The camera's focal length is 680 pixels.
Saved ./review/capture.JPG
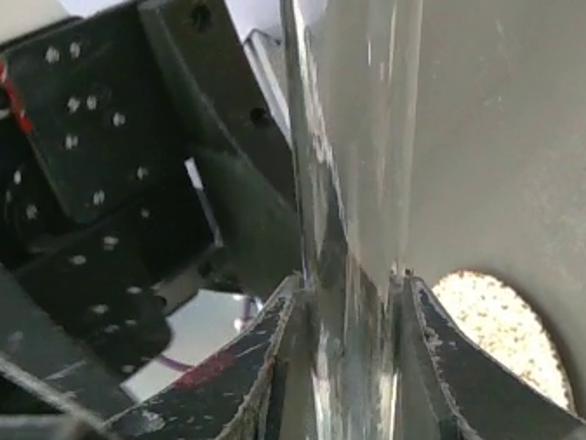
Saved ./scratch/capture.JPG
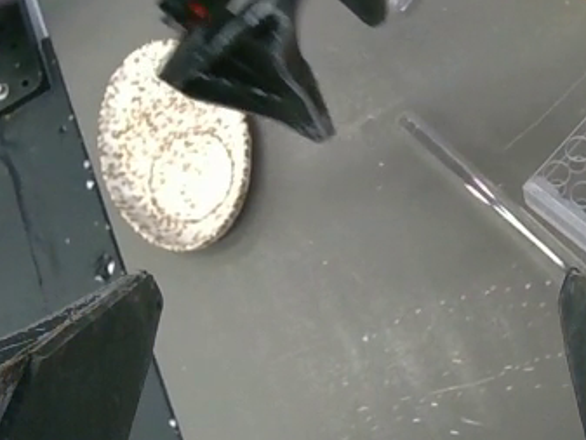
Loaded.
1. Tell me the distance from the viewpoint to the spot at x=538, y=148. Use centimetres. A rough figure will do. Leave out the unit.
41
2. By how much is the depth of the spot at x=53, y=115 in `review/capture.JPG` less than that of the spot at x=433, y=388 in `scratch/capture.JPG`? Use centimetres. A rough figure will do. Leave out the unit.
21
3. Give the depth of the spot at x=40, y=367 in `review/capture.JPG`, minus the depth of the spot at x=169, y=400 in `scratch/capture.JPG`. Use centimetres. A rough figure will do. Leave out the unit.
-30
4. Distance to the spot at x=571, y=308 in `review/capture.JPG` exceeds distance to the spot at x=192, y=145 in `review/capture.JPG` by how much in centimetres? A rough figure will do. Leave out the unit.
21
